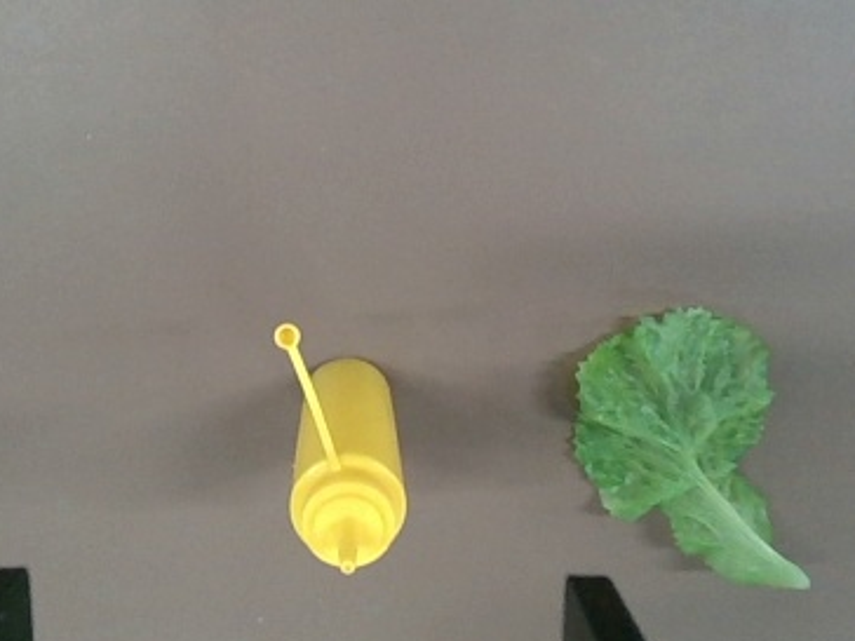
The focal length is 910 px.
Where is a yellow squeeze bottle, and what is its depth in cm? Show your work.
Pixel: (346, 473)
Edge pixels: (297, 451), (398, 442)
Span in pixels = √((398 − 297)² + (451 − 442)²) = 101 px
Real span ≈ 4.4 cm
Distance = focal length × real span ÷ span in pixels = 910 × 4.4 ÷ 101 = 39.6 cm
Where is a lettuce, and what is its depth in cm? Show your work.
Pixel: (675, 395)
Edge pixels: (656, 318), (699, 556)
Span in pixels = √((699 − 656)² + (556 − 318)²) = 242 px
Real span ≈ 13.8 cm
Distance = focal length × real span ÷ span in pixels = 910 × 13.8 ÷ 242 = 51.9 cm
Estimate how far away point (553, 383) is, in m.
0.51
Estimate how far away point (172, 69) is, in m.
0.47
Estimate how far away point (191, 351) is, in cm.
49.8
